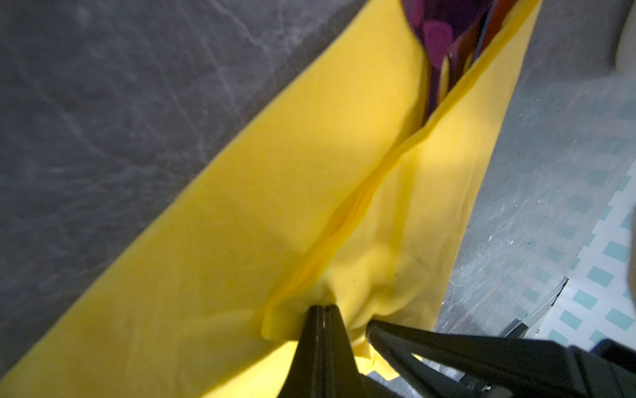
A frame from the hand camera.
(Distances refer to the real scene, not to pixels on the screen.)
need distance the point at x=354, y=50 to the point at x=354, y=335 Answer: About 11.6 cm
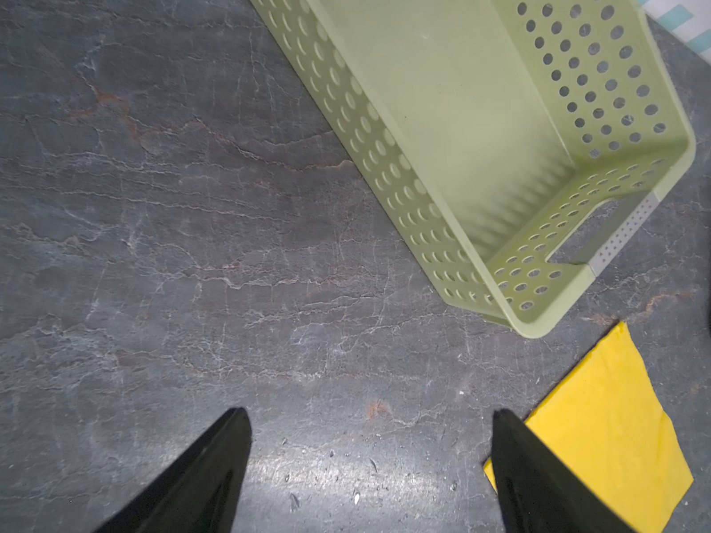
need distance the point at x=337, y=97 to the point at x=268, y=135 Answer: About 5.9 cm
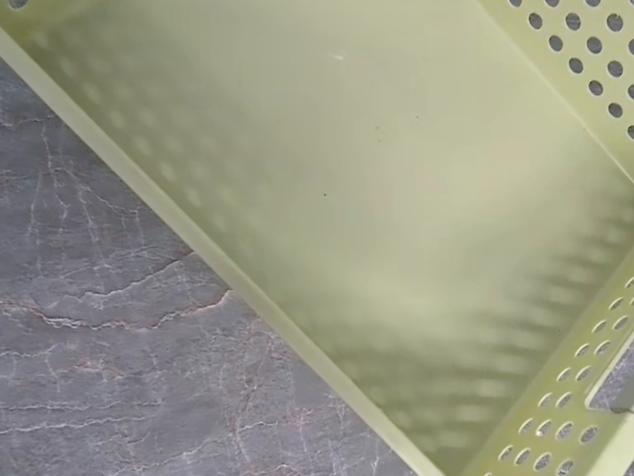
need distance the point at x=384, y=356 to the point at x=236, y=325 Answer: About 6.7 cm
